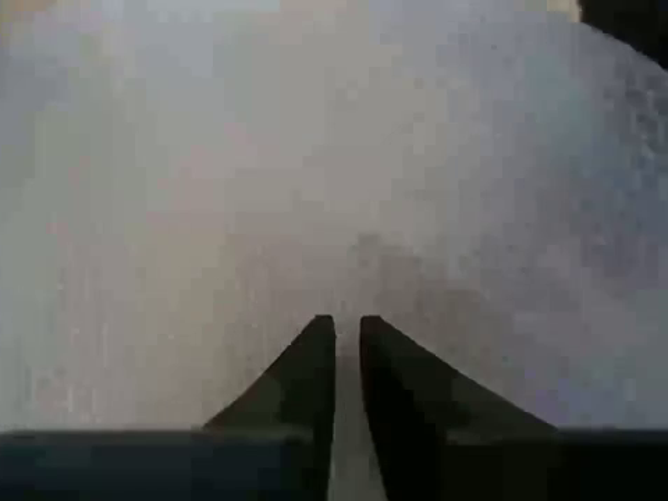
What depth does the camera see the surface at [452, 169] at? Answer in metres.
0.139 metres

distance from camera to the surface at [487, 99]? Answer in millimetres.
151 millimetres

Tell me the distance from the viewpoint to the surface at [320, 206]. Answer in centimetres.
12.7 centimetres

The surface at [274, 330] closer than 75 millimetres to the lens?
no

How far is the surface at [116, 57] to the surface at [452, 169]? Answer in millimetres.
111 millimetres

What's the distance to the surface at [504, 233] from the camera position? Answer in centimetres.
13.1 centimetres

